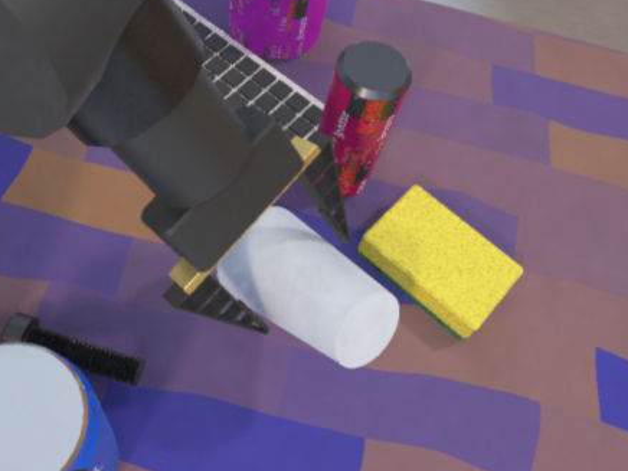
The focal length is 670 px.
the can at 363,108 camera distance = 456 mm
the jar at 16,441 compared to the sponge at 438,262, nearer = the jar
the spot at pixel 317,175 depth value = 393 mm
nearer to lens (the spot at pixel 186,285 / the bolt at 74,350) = the spot at pixel 186,285
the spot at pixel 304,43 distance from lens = 611 mm
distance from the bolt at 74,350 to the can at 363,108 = 254 mm
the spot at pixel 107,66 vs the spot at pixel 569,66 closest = the spot at pixel 107,66
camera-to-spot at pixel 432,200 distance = 541 mm
